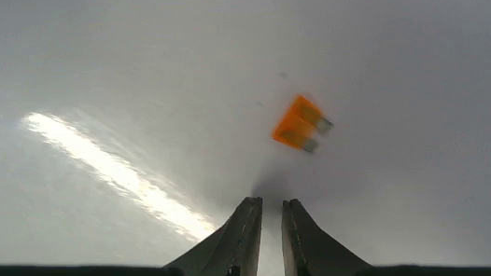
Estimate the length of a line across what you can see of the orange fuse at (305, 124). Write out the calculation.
True span ~ 1.8 cm
Edge pixels: (291, 146), (317, 107)
Apparent span = sqrt((317 - 291)**2 + (146 - 107)**2) = 47 px
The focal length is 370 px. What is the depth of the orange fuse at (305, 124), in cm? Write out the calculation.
Depth = focal length * true span / apparent span = 370 * 1.8 / 47 = 14.2 cm
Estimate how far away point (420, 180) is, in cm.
15.5
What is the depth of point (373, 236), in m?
0.163
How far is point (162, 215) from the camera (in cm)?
15.0
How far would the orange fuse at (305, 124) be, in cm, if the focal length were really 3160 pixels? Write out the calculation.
Depth = focal length * true span / apparent span = 3160 * 1.8 / 47 = 121.0 cm
